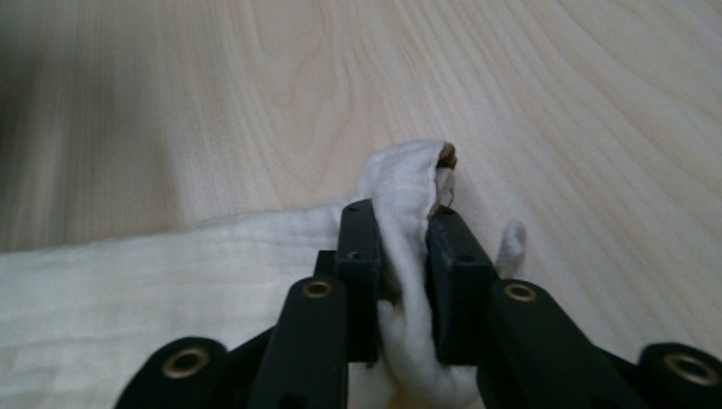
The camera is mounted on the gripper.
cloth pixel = (128,307)
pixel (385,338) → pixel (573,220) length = 3.0 in.
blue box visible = False.
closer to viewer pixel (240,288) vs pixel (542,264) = Pixel (240,288).
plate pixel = Can't see any plate.
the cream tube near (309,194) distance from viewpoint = Not found.
